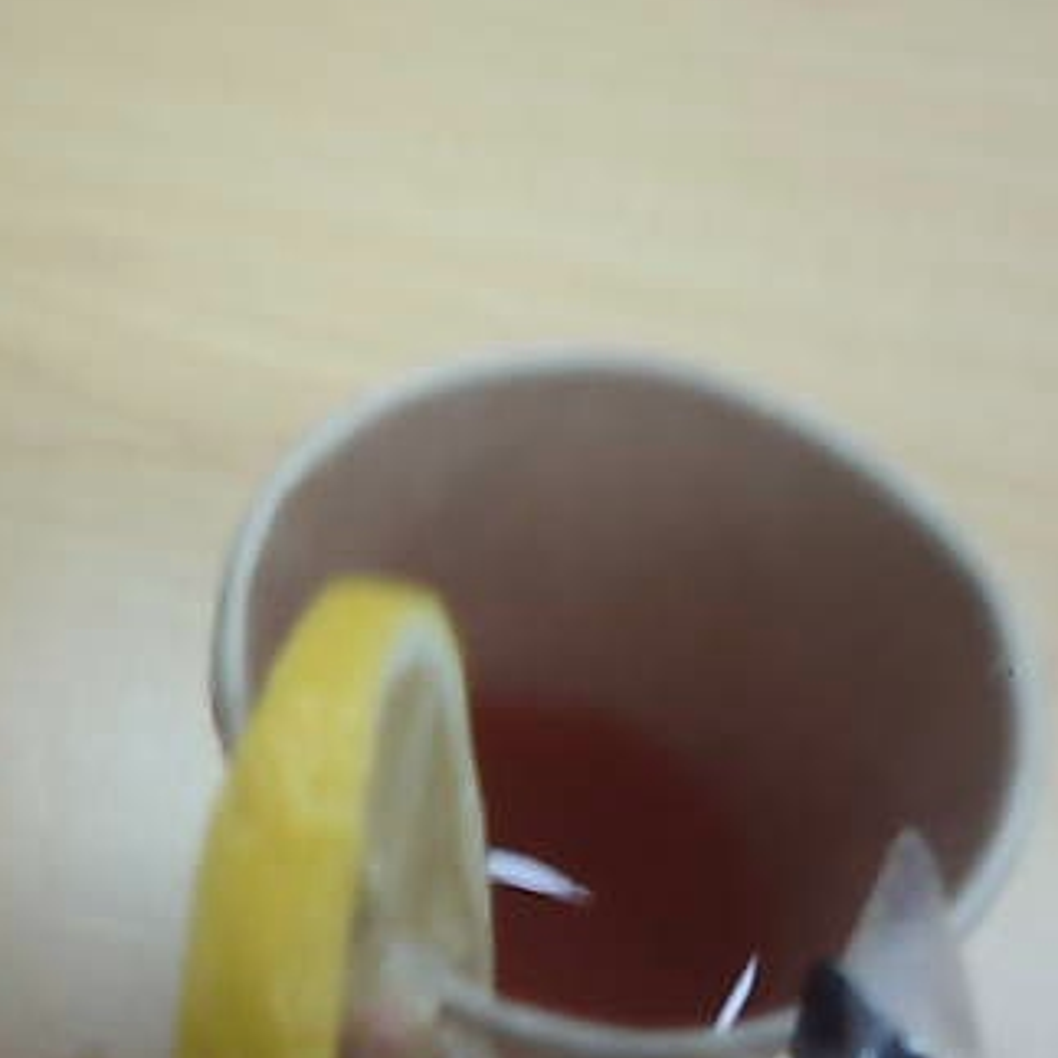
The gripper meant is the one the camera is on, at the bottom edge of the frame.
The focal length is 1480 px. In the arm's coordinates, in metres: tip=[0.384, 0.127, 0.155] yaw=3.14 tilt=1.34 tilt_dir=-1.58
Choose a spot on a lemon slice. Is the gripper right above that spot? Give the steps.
Lemon slice: at (319, 892)
Spot straight below the gripper: (210, 1018)
Gap right in the image ≈ 0.007 m
Gap up in the image ≈ 0.003 m
Image right, in the arm's axes = (cos(yaw), sin(yaw)) = (cos(3.14), sin(3.14)) = (-1.000, 0.002)
Image up, in the arm's axes = (-sin(yaw), cos(yaw)) = (-0.002, -1.000)
Move = gap right * image right + gap up * image up = 0.007 * (-1.000, 0.002) + 0.003 * (-0.002, -1.000) = (-0.007, -0.003) m
New position = tip + move = (0.384, 0.127) + (-0.007, -0.003) = (0.377, 0.124) m
Distance to move = sqrt((-0.007)^2 + (-0.003)^2) = 0.008 m
Lined up (within 0.02 m)? 0.008 < 0.02, so yes
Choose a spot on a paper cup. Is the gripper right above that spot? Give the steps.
Paper cup: at (627, 705)
Spot straight below the gripper: (210, 1018)
Gap right in the image ≈ 0.045 m
Gap up in the image ≈ 0.071 m
Image right, in the arm's axes = (cos(yaw), sin(yaw)) = (cos(3.14), sin(3.14)) = (-1.000, 0.002)
Image up, in the arm's axes = (-sin(yaw), cos(yaw)) = (-0.002, -1.000)
Move = gap right * image right + gap up * image up = 0.045 * (-1.000, 0.002) + 0.071 * (-0.002, -1.000) = (-0.045, -0.071) m
New position = tip + move = (0.384, 0.127) + (-0.045, -0.071) = (0.339, 0.056) m
Distance to move = sqrt((-0.045)^2 + (-0.071)^2) = 0.084 m
Lined up (within 0.02 m)? 0.084 >= 0.02, so no
